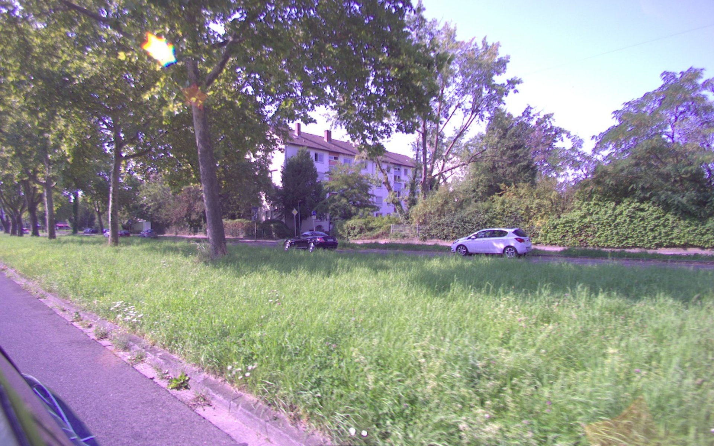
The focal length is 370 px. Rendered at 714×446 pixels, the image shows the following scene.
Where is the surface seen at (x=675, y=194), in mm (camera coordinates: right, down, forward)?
(16121, -1338, 18479)

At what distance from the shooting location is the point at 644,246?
19.8 meters

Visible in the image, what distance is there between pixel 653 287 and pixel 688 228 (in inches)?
691

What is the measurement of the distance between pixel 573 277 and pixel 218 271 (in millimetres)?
7685

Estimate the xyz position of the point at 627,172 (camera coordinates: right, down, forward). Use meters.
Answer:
(14.08, -2.45, 18.92)

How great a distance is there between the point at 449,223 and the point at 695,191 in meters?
13.3

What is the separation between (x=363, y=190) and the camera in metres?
40.2

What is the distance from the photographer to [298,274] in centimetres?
831

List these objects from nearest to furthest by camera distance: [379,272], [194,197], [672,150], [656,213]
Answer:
[379,272] < [672,150] < [656,213] < [194,197]

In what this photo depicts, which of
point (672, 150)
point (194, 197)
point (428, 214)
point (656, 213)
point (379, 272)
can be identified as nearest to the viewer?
point (379, 272)

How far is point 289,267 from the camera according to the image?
8957 mm

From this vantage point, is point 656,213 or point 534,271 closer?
point 534,271

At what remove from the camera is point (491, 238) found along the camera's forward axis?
1853 cm

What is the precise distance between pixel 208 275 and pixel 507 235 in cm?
1440

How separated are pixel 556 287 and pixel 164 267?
9221 mm

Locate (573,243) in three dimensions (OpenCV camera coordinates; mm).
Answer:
(13174, 1289, 21994)

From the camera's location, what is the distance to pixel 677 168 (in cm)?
1764

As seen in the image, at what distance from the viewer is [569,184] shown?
21.7 m

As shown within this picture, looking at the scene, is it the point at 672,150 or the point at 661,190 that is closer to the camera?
the point at 672,150

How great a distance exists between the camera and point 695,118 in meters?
18.1

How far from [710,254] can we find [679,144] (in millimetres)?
5022

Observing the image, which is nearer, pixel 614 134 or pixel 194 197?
pixel 614 134

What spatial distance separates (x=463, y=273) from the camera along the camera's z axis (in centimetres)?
729
